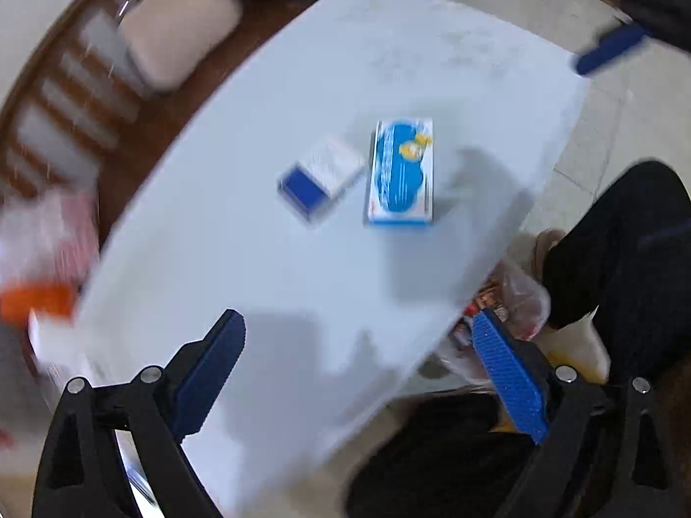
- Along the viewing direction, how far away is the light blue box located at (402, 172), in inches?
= 10.8
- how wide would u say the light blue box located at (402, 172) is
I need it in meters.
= 0.059
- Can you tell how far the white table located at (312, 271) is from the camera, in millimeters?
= 291
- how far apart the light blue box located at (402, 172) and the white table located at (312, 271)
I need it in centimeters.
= 12.7
